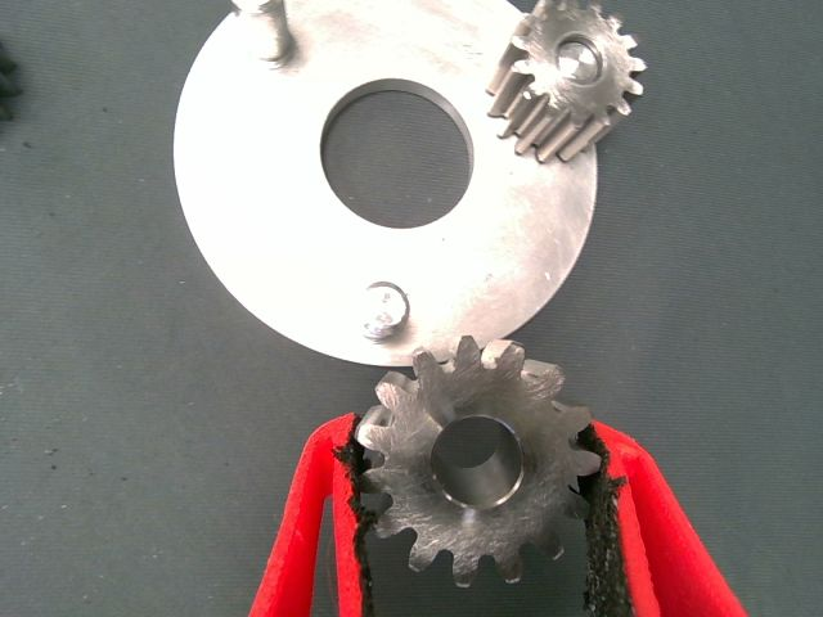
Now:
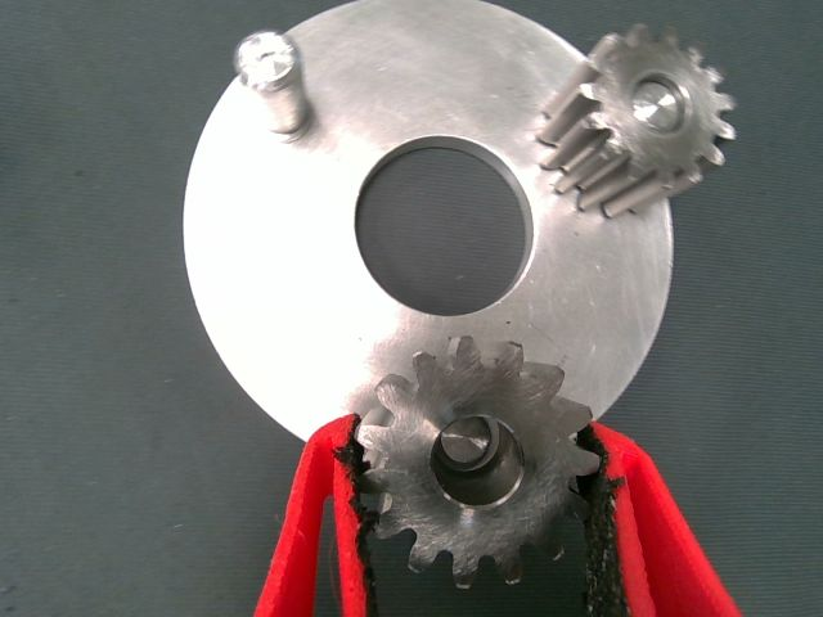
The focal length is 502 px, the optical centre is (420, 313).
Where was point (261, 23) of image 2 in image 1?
out of view
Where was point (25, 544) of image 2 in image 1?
[77, 416]
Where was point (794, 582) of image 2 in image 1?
[725, 470]
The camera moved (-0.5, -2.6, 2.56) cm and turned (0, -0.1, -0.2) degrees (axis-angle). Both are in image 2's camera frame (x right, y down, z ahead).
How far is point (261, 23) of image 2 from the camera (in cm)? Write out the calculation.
Same point in image 1: out of view, so can't triangulate
Depth by eye ≈ 14.1 cm
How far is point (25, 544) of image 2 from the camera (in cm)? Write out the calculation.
Same point in image 1: (77, 416)
Lens distortion: small
With the camera's turn undone = (77, 416) rotated by (0, 0.1, 0.2) degrees = (78, 415)
Shift in y = 415 − 544 = -129 px
Pixels from centre = 415 − 313 = 102 px
Depth = (focal length × move down − pixels from centre × move ahead) / shift = (502 × (-2.6) − 102 × 2.56) / (-129) = (-1305.2 − 261.12) / (-129) = -1566.32 / (-129) = 12.1 cm
